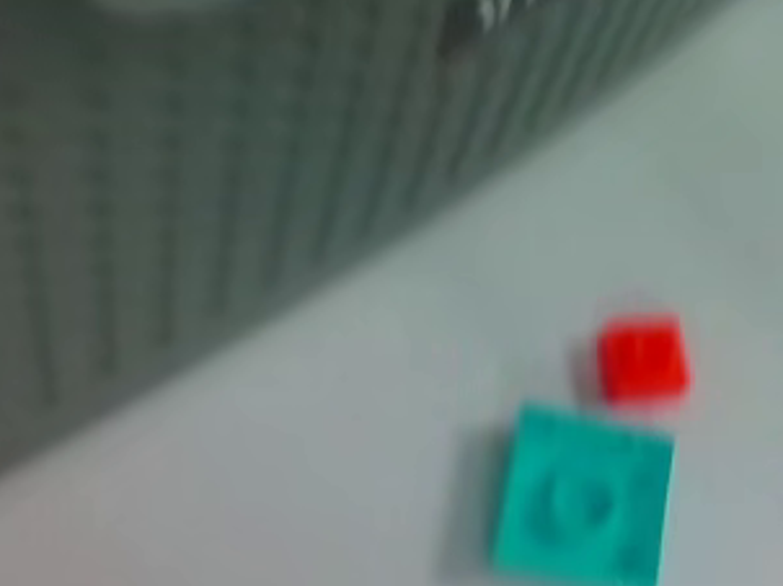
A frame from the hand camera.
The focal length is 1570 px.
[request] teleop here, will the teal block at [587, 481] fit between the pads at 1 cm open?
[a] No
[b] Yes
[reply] a
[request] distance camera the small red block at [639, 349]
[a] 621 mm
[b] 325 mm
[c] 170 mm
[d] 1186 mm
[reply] b
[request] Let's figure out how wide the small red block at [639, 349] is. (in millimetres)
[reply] 18 mm
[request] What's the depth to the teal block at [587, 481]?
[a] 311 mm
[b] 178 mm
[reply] a
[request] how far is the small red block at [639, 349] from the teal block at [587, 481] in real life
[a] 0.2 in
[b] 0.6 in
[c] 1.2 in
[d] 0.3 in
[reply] c
